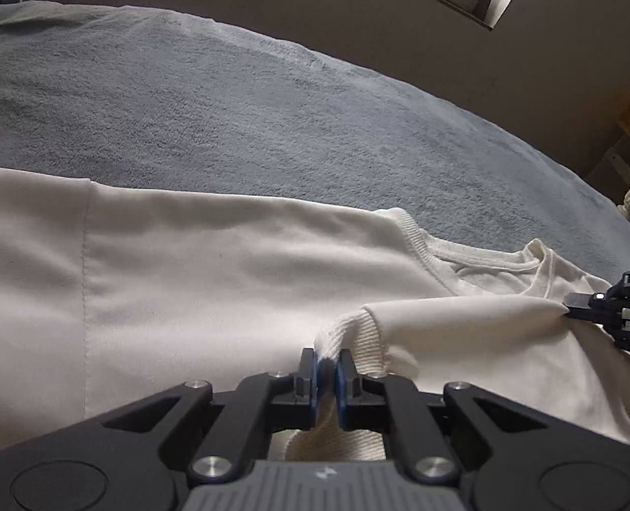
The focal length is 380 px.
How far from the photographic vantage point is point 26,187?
0.128 m

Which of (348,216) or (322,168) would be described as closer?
(348,216)

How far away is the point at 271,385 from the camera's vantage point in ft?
0.330

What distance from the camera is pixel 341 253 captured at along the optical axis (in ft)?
0.752

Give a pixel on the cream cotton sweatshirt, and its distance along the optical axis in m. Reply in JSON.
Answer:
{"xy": [200, 277], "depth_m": 0.177}

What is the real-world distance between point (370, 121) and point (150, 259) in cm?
29.5

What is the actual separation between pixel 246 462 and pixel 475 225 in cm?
32.0

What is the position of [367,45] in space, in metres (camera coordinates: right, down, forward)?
(0.164, -0.674, 1.063)

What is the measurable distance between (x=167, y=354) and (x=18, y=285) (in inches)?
2.69

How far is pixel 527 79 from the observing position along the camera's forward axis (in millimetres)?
1076

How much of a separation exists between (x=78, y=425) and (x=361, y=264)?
19.0cm

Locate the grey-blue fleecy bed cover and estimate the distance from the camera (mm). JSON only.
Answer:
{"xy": [270, 115], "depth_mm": 320}

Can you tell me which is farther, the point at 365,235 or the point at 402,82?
the point at 402,82

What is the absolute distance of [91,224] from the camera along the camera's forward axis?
151mm

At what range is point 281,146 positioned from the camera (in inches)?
11.60

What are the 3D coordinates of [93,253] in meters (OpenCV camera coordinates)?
(-0.098, -0.002, 0.147)

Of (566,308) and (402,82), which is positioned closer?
(566,308)

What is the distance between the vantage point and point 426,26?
100.3 cm

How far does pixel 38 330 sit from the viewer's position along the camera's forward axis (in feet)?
0.357
